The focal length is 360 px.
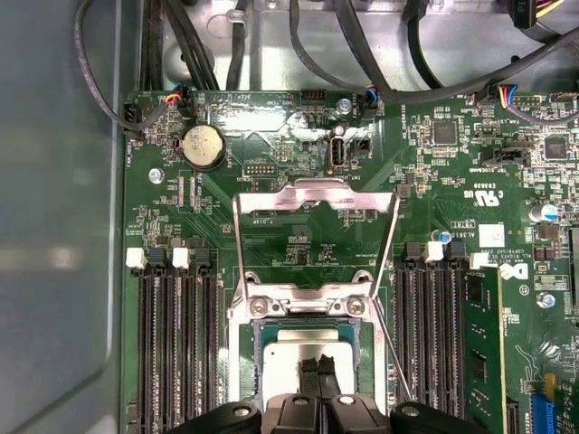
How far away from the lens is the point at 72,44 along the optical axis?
141 millimetres

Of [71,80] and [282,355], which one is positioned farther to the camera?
[282,355]

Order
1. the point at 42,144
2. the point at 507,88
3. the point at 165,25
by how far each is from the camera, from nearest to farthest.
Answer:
the point at 42,144
the point at 507,88
the point at 165,25

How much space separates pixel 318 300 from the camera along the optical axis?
0.559ft

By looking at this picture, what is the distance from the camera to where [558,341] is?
0.18m

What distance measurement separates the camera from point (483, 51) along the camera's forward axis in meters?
0.20

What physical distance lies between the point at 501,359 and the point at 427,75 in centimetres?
14.1

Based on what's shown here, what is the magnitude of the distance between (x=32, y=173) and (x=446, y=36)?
0.696 ft

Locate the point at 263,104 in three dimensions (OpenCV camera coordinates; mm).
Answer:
(-12, -60, 182)

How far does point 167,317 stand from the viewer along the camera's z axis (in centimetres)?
17.2

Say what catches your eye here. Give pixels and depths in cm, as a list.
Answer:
- cpu cover (312, 194): 12.9 cm

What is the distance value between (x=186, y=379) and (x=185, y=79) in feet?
0.52

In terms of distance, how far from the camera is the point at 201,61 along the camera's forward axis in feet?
0.63

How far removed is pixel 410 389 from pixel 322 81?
165 millimetres

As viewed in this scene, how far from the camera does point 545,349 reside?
0.18 metres

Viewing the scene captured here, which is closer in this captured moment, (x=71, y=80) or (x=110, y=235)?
(x=71, y=80)

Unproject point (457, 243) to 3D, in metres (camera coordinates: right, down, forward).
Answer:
(0.077, 0.010, 0.162)

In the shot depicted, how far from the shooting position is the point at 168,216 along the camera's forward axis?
178 mm
